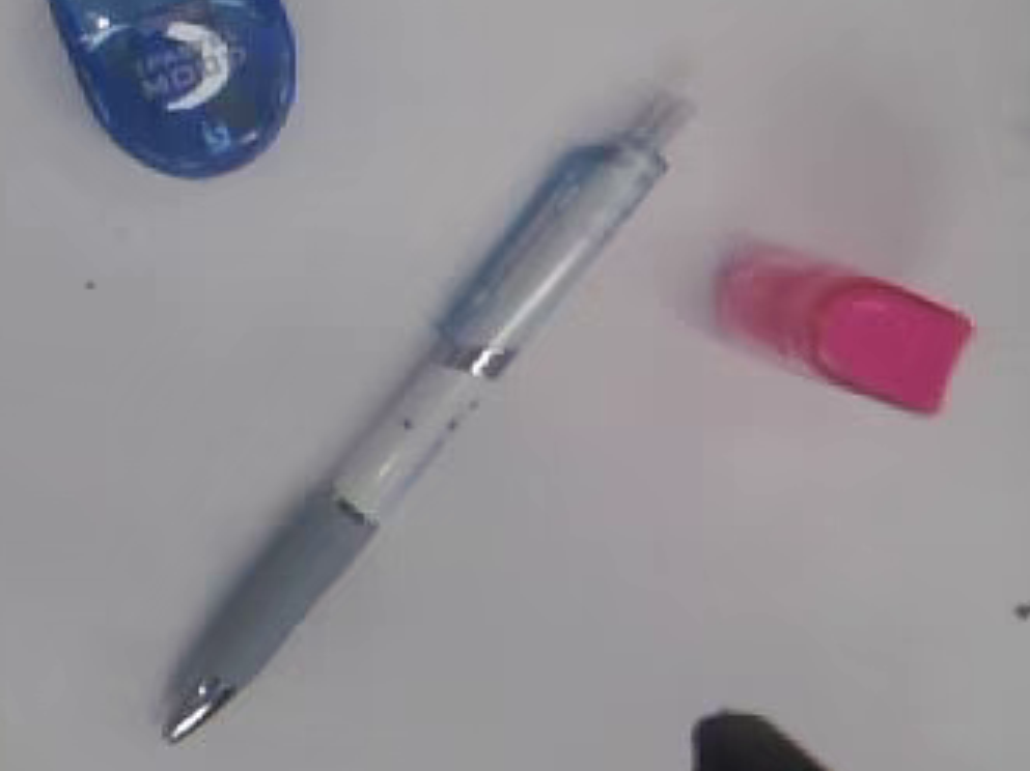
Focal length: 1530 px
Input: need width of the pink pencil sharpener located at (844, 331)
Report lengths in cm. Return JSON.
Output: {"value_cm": 1.9}
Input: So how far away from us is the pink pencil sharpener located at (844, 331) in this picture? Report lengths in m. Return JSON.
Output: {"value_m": 0.256}
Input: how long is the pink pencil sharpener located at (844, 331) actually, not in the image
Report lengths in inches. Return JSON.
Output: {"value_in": 1.8}
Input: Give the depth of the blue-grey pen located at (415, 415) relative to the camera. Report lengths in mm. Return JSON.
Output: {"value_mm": 277}
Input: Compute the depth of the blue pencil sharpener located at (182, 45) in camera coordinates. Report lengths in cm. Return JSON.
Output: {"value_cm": 24.7}
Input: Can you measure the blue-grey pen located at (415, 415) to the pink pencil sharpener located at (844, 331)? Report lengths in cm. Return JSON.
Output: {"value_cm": 7.4}
